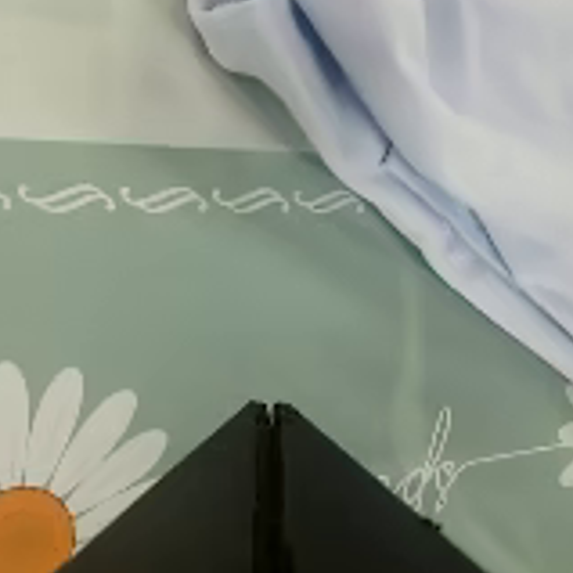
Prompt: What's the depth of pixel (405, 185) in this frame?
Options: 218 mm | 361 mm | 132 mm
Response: 361 mm

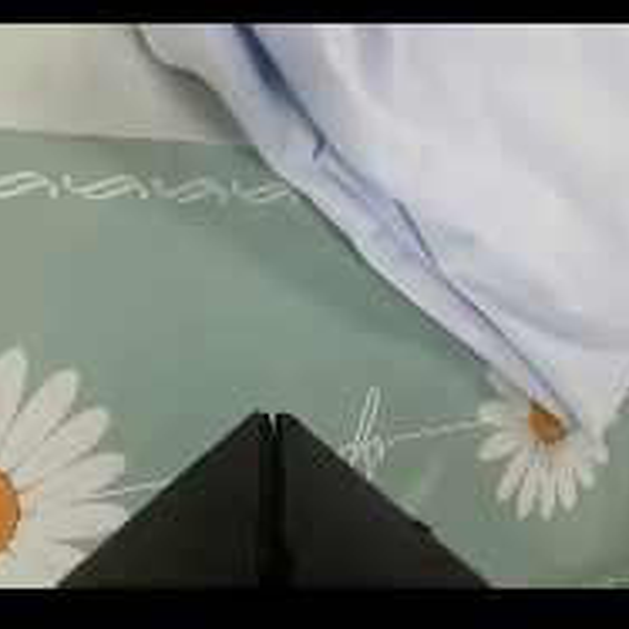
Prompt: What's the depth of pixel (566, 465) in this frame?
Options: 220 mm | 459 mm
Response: 459 mm

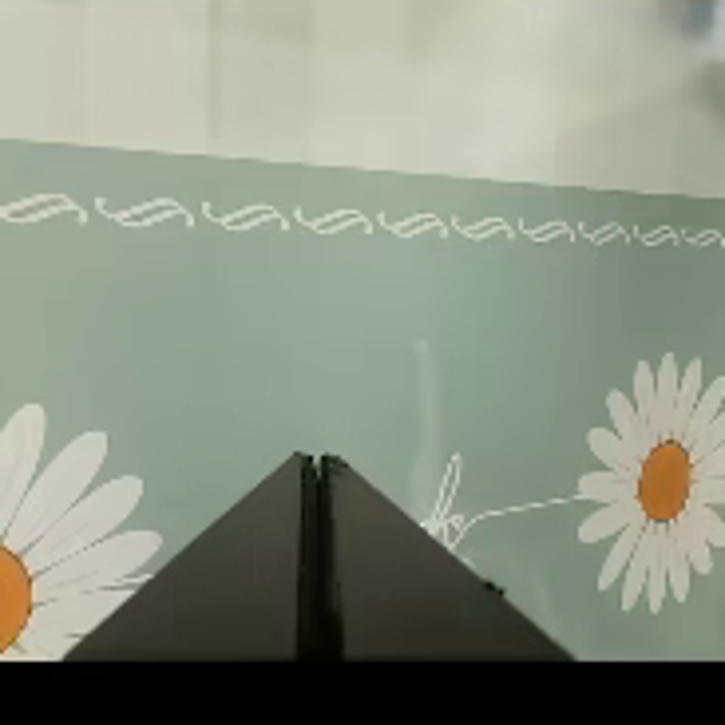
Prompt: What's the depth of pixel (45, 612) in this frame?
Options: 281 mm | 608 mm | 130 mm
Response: 281 mm

